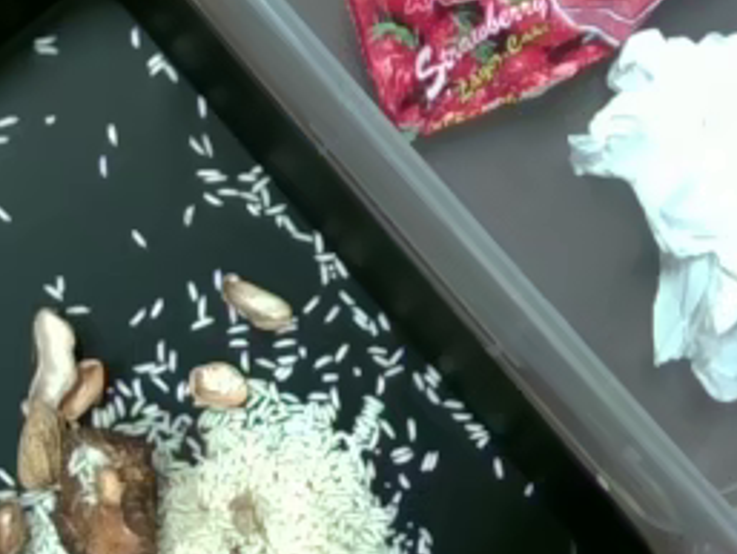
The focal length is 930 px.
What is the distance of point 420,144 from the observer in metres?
0.304

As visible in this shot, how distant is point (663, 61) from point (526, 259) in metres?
0.075

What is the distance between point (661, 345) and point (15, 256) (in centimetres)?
20.6

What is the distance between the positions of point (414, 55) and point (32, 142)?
0.399 feet

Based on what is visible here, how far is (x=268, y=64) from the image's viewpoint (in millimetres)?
251

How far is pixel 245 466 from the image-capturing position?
292 mm

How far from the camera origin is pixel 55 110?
0.941 ft

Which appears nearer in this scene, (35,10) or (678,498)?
(678,498)

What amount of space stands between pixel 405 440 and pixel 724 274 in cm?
11.4

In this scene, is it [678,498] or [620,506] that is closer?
[678,498]

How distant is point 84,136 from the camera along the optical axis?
28.8cm

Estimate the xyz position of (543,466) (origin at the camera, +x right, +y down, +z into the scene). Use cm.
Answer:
(5.6, 6.1, 30.5)

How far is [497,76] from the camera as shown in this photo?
11.56 inches

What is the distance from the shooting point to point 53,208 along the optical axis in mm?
286

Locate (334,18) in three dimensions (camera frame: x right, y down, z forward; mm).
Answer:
(-12, -84, 302)

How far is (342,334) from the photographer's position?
0.984ft

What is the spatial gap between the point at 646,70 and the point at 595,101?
25 millimetres

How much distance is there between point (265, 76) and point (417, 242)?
0.065 meters

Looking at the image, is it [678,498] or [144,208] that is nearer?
[678,498]

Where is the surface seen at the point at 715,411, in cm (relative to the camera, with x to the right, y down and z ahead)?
(11.7, 4.6, 32.0)

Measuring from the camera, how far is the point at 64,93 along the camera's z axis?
287mm
